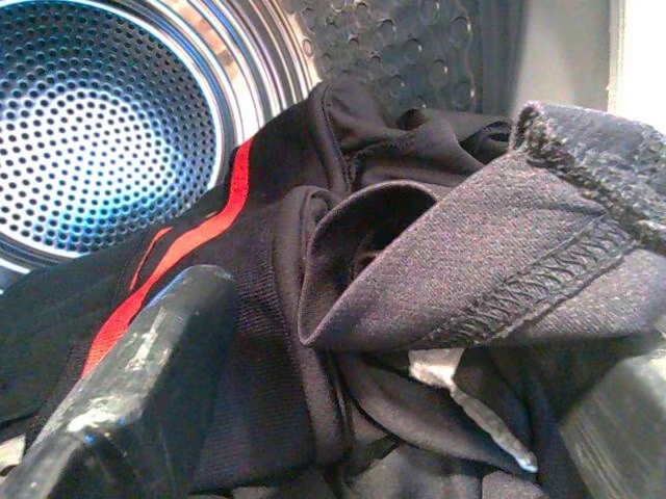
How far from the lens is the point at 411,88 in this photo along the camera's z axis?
1.473 feet

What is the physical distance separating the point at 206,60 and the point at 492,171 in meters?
0.610

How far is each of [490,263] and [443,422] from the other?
0.162ft

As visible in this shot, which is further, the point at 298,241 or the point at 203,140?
the point at 203,140

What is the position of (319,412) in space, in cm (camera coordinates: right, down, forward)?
(-0.5, 3.9, 9.9)

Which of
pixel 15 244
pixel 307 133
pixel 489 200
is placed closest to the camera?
pixel 489 200

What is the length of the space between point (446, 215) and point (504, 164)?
11mm

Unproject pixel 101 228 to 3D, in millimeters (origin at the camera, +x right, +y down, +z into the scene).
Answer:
(-318, -27, 556)

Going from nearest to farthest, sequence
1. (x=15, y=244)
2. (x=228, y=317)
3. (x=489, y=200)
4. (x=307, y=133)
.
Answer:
1. (x=489, y=200)
2. (x=228, y=317)
3. (x=307, y=133)
4. (x=15, y=244)

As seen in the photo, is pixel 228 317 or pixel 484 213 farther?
pixel 228 317

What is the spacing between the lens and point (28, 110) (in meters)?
0.515

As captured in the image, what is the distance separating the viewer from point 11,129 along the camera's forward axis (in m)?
0.511

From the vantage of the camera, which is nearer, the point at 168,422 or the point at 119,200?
the point at 168,422

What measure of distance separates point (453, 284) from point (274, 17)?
578mm

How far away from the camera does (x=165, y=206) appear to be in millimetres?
593

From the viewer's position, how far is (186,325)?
0.071 metres

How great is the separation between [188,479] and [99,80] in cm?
61.3

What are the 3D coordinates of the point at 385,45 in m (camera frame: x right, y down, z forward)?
(0.050, -0.221, 0.455)

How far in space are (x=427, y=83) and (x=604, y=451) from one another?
1.342ft

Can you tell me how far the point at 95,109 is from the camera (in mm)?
552

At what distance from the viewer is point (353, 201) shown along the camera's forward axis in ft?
0.287

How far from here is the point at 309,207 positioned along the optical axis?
0.109 metres

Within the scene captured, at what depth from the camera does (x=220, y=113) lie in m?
0.610
